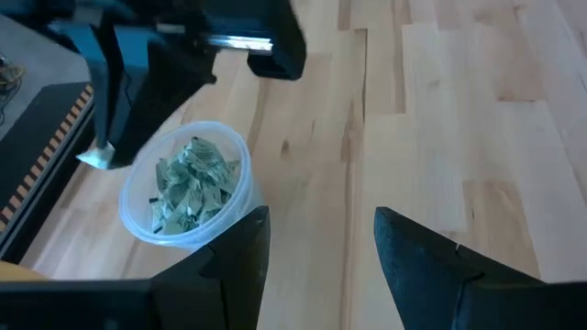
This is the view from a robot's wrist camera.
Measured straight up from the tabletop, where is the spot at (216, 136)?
78 mm
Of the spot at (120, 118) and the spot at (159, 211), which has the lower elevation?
The spot at (159, 211)
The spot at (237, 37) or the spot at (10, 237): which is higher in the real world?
The spot at (237, 37)
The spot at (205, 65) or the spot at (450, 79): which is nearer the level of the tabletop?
The spot at (450, 79)
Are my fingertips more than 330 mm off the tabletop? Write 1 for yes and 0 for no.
0
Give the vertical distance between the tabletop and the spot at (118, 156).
142 mm
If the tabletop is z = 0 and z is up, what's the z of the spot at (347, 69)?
0 mm
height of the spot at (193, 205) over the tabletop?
70 mm
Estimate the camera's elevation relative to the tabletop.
257 mm
